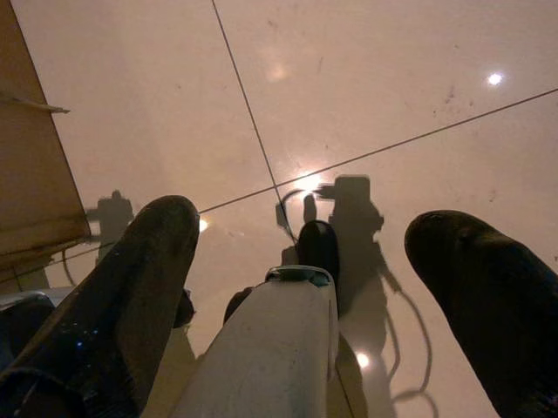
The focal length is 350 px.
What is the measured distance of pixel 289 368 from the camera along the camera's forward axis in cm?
15.7

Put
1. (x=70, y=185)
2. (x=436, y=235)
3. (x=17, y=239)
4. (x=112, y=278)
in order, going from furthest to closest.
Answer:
(x=70, y=185), (x=17, y=239), (x=436, y=235), (x=112, y=278)

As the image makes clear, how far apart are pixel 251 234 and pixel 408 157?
0.301 metres

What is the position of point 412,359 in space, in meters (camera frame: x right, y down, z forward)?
(0.225, 0.260, 0.589)

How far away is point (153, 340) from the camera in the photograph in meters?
0.073

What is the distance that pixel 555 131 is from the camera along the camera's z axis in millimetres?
554

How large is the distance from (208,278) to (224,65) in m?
0.381

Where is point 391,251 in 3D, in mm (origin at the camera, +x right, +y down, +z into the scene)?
(190, 79, 597)

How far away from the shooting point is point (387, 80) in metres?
0.576

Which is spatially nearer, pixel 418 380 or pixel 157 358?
pixel 157 358

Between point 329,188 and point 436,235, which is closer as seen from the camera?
point 436,235

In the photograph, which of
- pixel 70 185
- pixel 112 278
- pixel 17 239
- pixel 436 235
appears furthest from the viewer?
pixel 70 185

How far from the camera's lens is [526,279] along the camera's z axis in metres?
0.065

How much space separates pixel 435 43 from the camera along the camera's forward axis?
0.566 m

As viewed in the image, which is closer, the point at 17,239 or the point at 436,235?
the point at 436,235

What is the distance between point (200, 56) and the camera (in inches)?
24.40

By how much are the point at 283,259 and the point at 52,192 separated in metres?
0.418

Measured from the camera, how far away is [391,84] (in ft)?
1.892

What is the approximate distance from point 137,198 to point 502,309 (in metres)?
0.662

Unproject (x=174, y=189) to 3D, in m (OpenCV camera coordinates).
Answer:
(-0.189, -0.027, 0.644)

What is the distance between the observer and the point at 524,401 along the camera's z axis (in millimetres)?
62

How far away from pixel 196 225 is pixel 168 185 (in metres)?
0.571

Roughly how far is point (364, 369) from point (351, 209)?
0.278 metres
